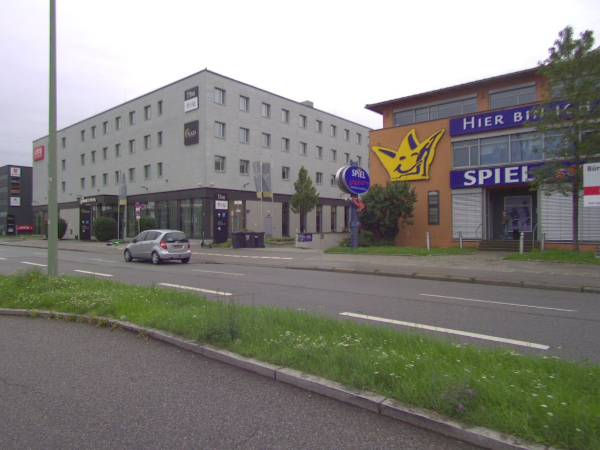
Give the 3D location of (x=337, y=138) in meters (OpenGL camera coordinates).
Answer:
(4.73, 10.97, -53.54)

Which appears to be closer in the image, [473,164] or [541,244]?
[541,244]

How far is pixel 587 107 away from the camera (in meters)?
18.3

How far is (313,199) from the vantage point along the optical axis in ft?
119

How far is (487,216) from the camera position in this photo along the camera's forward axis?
25.5 metres

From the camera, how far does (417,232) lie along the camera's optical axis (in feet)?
89.3

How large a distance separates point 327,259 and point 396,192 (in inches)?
323

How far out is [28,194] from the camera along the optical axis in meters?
69.5

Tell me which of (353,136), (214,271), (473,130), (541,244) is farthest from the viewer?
(353,136)

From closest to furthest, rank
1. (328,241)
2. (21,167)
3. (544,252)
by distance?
(544,252) → (328,241) → (21,167)

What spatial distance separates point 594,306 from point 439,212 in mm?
18106

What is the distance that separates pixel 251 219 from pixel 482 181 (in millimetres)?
22397

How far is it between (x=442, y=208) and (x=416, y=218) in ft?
5.73

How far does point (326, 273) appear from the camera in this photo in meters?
14.5

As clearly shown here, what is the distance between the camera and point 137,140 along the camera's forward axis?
4335 centimetres

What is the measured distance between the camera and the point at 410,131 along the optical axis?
27289mm

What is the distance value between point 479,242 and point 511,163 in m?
4.62

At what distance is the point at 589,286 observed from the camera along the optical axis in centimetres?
1088

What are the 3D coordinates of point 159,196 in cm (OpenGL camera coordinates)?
(-1437, 285, -4064)

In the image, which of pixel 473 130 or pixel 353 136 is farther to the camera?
pixel 353 136

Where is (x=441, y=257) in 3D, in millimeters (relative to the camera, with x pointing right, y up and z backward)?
(5897, -1304, -17825)

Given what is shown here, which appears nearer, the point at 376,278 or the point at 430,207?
the point at 376,278

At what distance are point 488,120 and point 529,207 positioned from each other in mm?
5577
